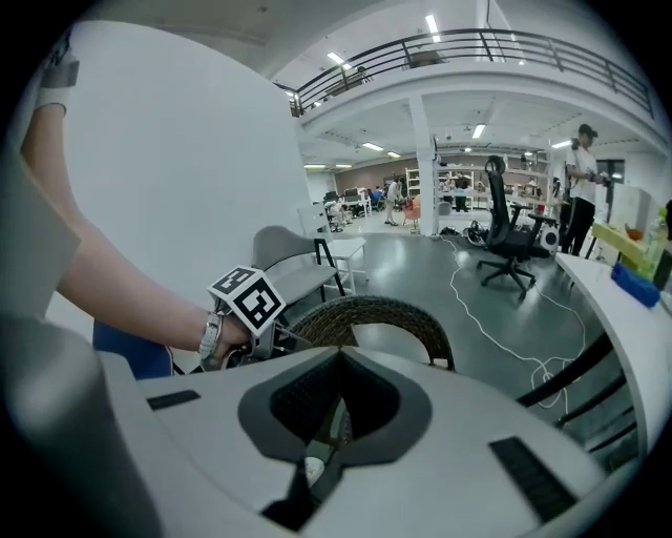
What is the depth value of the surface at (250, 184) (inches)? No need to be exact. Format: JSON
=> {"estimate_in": 38}
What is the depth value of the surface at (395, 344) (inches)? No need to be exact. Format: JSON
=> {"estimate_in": 36}
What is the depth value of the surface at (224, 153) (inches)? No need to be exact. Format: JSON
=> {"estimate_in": 30}
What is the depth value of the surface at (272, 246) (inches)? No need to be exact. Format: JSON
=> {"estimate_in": 41}
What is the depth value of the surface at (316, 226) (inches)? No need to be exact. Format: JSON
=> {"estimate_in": 56}
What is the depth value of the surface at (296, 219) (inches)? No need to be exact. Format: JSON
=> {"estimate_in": 54}
